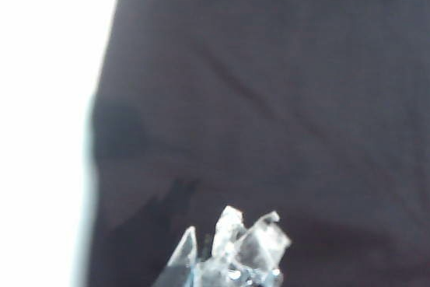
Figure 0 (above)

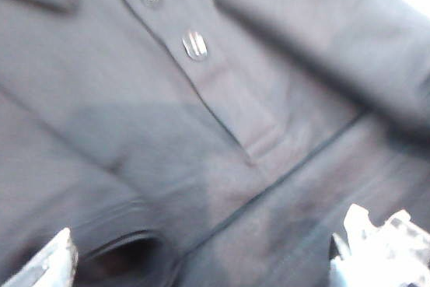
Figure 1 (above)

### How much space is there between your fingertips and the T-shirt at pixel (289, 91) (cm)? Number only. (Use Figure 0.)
15.2

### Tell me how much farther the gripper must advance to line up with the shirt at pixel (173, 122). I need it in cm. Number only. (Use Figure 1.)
8.7

